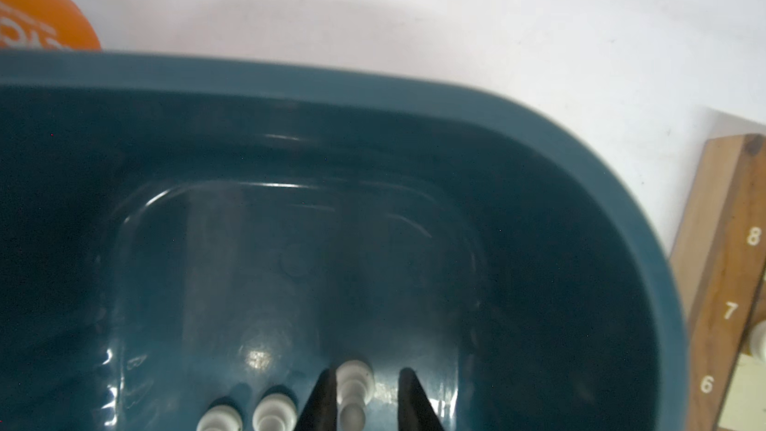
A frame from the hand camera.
[request] Which is nearer the right edge of the frame, the white pawn at pixel [276, 410] or the orange can at pixel [1, 23]?
[reply] the white pawn
[request] If x increases rightward in the image, is the image x of the white pawn at pixel [276, 410] minus the image x of the orange can at pixel [1, 23] positive or negative?
[reply] positive
[request] With image rows numbered from the top starting at zero, is the row number of the white pawn at pixel [276, 410] larger than that of the orange can at pixel [1, 23]?
[reply] yes
[request] Moving your eyes upward from the bottom of the picture, which do you hit first: the white pawn at pixel [276, 410] or the orange can at pixel [1, 23]?
[reply] the white pawn
[request] If the orange can at pixel [1, 23] were picked up and set down right beside the white pawn at pixel [276, 410], would it have moved mostly away from the camera or toward the camera?
[reply] away from the camera
[request] If a depth cutoff kept only the closer of the white pawn at pixel [276, 410] and the orange can at pixel [1, 23], would the white pawn at pixel [276, 410] be kept?
[reply] no
